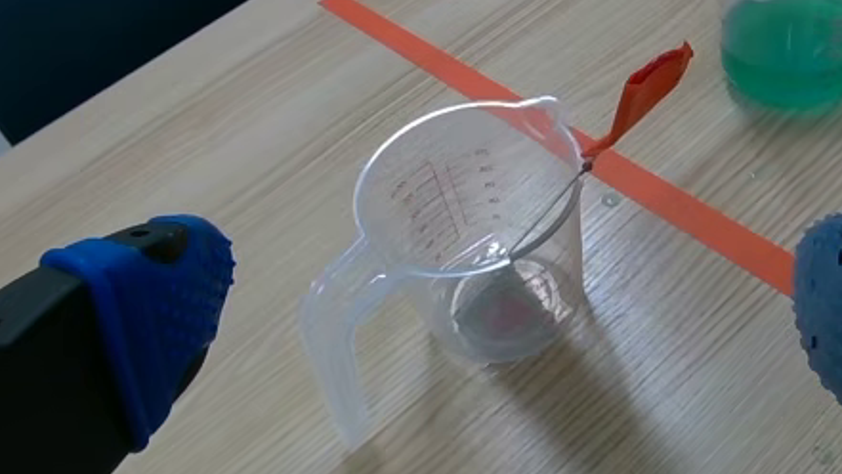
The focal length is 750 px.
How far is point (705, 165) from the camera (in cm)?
37.8
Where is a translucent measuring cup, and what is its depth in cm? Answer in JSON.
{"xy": [461, 182], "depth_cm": 34.3}
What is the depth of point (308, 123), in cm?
48.4
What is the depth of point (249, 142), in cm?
48.6
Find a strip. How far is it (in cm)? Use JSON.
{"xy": [766, 260], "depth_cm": 33.3}
